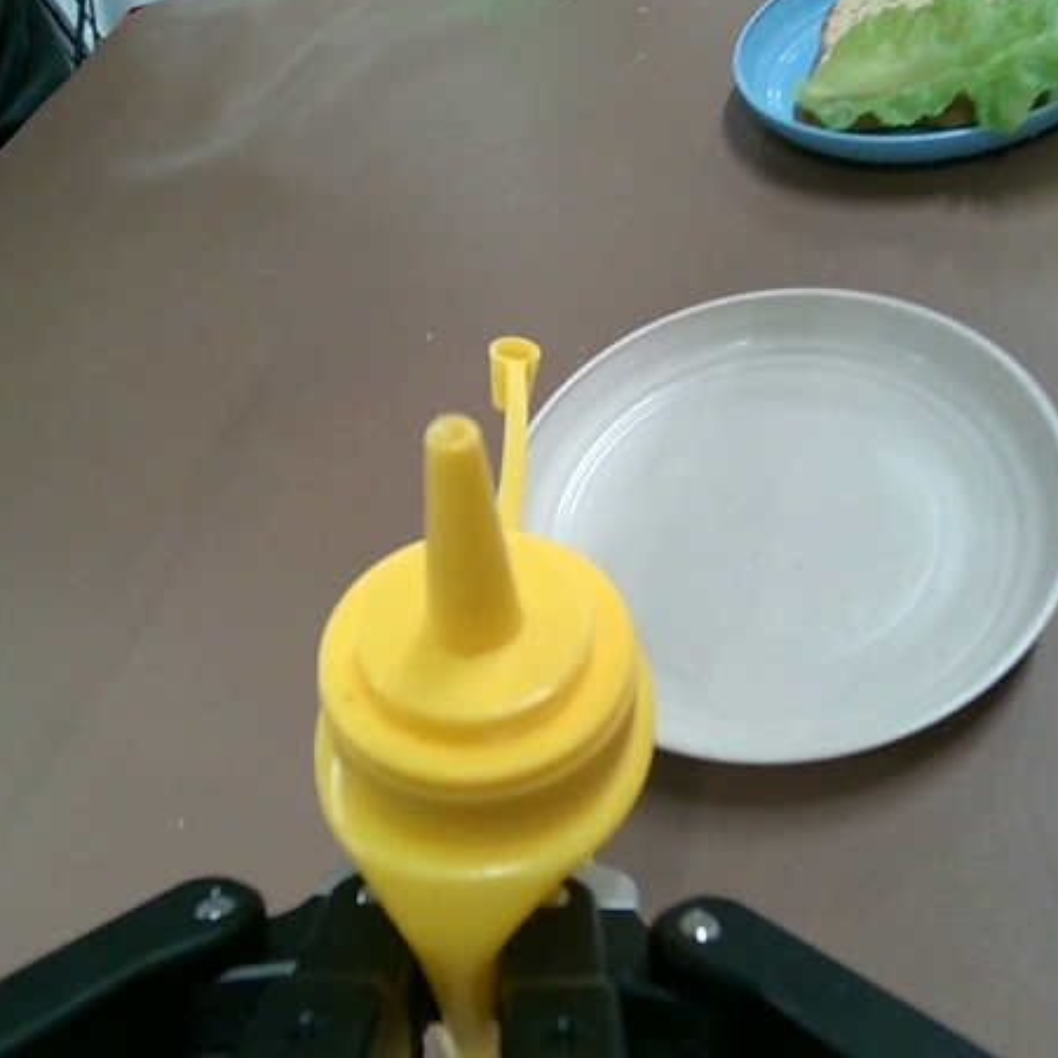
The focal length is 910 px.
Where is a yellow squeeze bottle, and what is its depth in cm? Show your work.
Pixel: (482, 742)
Edges: (331, 613), (643, 777)
Size in pixels = √((643 - 331)² + (777 - 613)²) = 352 px
Actual size ≈ 4.1 cm
Distance from the camera = focal length · actual size / size in pixels = 910 · 4.1 / 352 = 10.6 cm
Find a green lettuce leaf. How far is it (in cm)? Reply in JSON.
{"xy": [1005, 50], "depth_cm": 40.1}
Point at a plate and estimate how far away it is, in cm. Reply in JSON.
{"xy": [822, 489], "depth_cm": 33.4}
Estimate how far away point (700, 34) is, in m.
0.562
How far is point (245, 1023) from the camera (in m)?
0.104
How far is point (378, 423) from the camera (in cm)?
43.3
